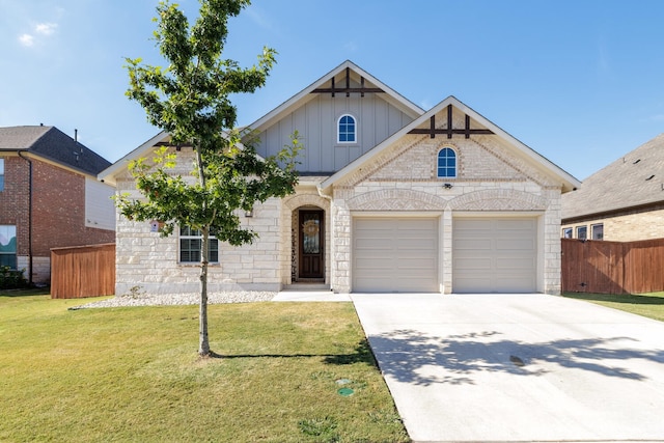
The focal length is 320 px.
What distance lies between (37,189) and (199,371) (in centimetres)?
1655

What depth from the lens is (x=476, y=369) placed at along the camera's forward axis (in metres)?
4.74

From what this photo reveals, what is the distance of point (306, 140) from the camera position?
41.4 ft

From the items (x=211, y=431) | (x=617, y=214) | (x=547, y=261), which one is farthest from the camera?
(x=617, y=214)

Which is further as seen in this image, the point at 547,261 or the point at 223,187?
the point at 547,261

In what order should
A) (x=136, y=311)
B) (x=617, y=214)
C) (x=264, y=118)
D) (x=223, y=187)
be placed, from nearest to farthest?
(x=223, y=187) → (x=136, y=311) → (x=264, y=118) → (x=617, y=214)

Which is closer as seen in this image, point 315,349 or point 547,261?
point 315,349

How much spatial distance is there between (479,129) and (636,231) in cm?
1139

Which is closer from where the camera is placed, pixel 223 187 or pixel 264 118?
pixel 223 187

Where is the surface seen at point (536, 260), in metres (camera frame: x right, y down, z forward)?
(6.88, 1.32, 10.75)

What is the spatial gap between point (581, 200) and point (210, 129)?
22.8 m

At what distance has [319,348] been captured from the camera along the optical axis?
18.6ft

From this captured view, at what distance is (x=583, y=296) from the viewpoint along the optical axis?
11.0 m

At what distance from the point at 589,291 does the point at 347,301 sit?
946 cm

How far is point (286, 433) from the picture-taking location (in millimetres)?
3209

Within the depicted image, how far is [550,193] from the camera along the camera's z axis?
10.5m

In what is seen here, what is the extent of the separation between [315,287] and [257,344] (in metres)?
5.76

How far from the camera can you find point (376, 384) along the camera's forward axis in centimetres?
426

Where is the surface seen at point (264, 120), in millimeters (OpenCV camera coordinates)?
(-2613, -3869, 12305)

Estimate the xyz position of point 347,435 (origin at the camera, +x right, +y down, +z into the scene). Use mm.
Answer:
(149, 2115, 3168)

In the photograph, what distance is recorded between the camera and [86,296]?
11.5m

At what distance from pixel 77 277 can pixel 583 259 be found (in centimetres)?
1853

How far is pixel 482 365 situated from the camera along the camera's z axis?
4887mm
